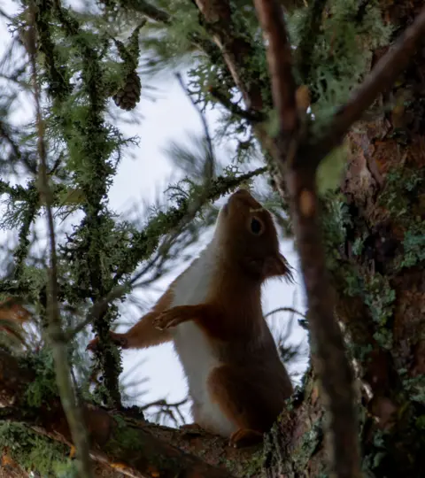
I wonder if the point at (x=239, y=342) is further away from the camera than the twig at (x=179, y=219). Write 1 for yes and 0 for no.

1

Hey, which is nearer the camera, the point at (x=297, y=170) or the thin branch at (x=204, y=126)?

point at (x=297, y=170)

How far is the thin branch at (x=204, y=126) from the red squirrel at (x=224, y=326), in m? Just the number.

0.270

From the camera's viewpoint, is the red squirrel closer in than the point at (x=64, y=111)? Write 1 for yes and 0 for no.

0

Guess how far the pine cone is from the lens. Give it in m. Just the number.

0.929

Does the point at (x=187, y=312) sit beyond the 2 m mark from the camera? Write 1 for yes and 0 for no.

0

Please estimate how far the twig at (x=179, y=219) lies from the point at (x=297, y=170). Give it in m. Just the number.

0.368

